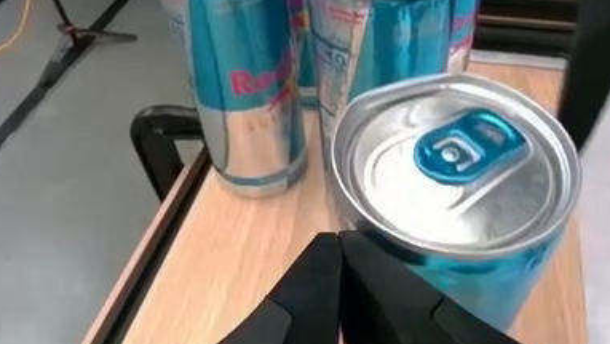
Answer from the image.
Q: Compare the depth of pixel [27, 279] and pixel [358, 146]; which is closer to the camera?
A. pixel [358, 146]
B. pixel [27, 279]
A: A. pixel [358, 146]
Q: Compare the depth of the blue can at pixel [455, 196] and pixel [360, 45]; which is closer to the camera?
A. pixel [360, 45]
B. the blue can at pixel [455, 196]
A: B. the blue can at pixel [455, 196]
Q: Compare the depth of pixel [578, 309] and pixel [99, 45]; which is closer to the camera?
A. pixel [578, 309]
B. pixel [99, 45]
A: A. pixel [578, 309]
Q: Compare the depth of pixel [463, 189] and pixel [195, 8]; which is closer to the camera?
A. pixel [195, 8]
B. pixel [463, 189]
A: B. pixel [463, 189]
